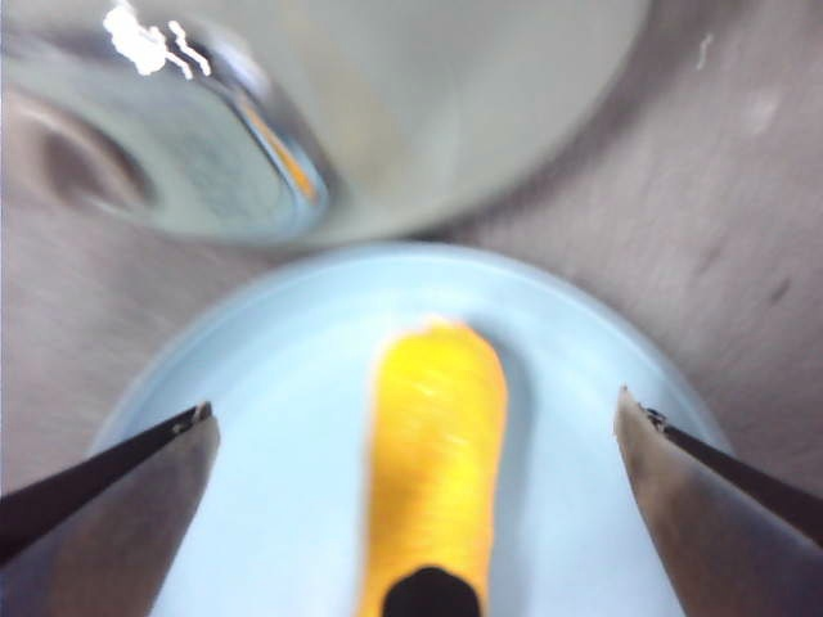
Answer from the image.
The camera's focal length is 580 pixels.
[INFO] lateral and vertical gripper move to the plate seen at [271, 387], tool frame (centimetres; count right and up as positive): -5.4, -3.1
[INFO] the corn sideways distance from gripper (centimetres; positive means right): 0.4
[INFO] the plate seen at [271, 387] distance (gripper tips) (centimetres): 9.4
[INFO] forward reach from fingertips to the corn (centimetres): 2.7
